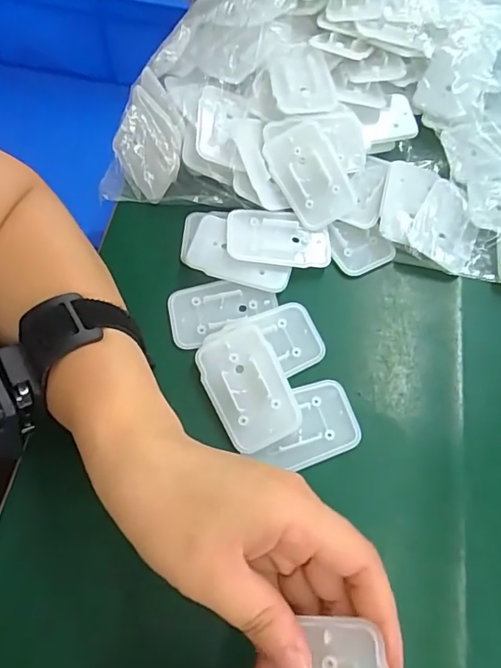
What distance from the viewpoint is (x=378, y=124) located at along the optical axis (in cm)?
35.3

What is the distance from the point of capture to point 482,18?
0.361 meters

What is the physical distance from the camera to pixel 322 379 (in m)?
0.297

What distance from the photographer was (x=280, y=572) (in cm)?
21.5

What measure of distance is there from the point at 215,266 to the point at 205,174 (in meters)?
0.069

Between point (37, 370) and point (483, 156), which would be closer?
point (37, 370)

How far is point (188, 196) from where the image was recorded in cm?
33.5

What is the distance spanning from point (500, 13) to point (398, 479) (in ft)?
1.193

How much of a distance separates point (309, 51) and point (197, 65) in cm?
8.4

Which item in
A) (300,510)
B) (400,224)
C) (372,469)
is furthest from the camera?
(400,224)

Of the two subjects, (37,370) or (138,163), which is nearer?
(37,370)

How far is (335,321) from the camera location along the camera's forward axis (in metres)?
0.313

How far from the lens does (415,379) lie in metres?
0.298

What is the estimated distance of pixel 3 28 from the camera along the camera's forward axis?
2.183 feet

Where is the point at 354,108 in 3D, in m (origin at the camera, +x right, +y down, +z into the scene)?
(0.076, -0.164, 0.343)

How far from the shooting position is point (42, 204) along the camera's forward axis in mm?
291

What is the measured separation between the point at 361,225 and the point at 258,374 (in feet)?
0.418

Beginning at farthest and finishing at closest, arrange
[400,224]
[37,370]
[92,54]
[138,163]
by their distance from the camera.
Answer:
[92,54] → [138,163] → [400,224] → [37,370]

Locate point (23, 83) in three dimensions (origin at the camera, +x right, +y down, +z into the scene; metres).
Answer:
(-0.344, -0.384, 0.731)

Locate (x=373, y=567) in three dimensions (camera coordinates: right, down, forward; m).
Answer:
(0.048, 0.090, 0.192)

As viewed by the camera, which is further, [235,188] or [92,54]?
[92,54]

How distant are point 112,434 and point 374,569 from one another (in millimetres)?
118

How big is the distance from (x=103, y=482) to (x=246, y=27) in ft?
1.029
